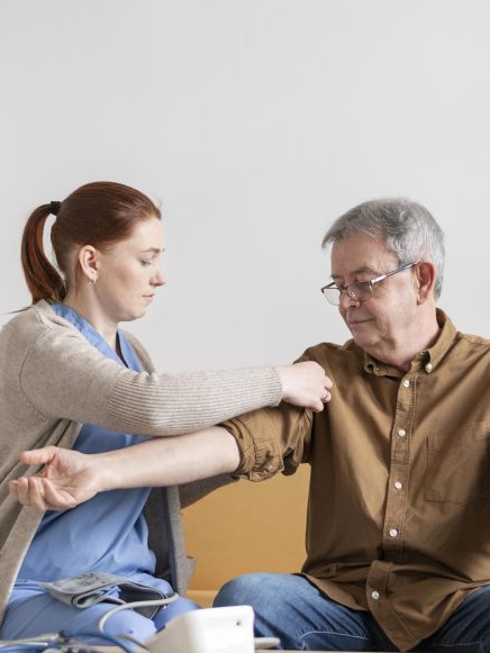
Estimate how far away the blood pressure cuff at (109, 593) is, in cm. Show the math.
Opposite edges: (44, 583), (174, 598)
Actual size ≈ 20.4 cm
Apparent size = √((174 - 44)² + (598 - 583)²) = 131 px
Focal length ≈ 1120 px
Depth = focal length × actual size / apparent size = 1120 × 20.4 / 131 = 174.4 cm
